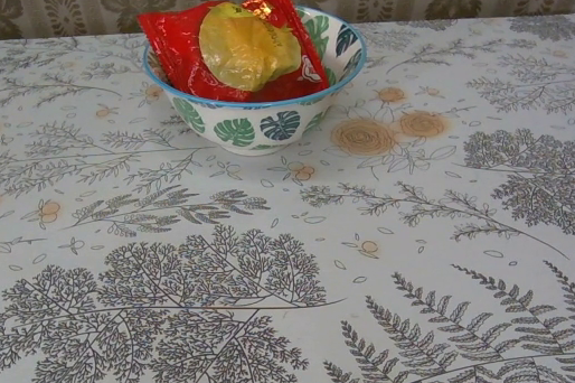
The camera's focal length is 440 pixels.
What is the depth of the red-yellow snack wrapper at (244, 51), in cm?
24.4
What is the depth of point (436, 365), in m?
0.175
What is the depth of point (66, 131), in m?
0.296
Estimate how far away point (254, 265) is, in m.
0.213
